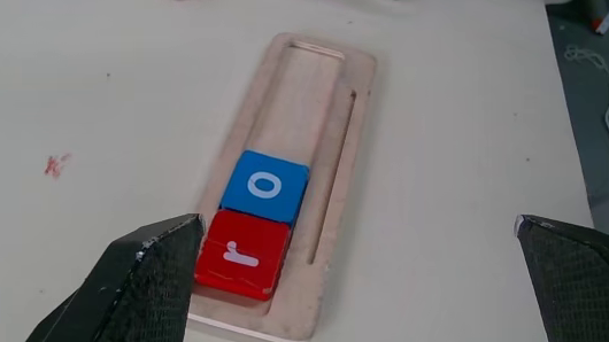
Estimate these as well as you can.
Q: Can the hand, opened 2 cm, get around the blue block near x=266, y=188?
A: No
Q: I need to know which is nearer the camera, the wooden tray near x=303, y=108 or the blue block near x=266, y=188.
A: The blue block
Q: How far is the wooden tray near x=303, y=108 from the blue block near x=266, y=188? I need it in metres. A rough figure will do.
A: ~0.05 m
